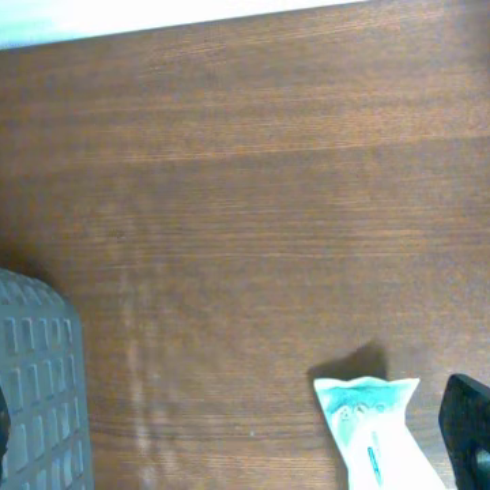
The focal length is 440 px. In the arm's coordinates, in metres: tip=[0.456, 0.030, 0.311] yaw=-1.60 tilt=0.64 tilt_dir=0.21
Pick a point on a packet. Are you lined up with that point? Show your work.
Packet: at (364, 403)
Where the gripper would land, going straight down: (284, 338)
Error right in the image ≈ 0.067 m
Error up in the image ≈ -0.051 m
Image right, in the arm's axes = (cos(yaw), sin(yaw)) = (cos(-1.60), sin(-1.60)) = (-0.029, -1.000)
Image up, in the arm's axes = (-sin(yaw), cos(yaw)) = (1.000, -0.029)
Move = error right × image right + error up × image up = 0.067 × (-0.029, -1.000) + (-0.051) × (1.000, -0.029) = (-0.053, -0.066) m
Goal = tip + move = (0.456, 0.030) + (-0.053, -0.066) = (0.403, -0.036) m
Distance to move = √((-0.053)² + (-0.066)²) = 0.085 m
Lined up (within 0.02 m)? 0.085 ≥ 0.02, so no
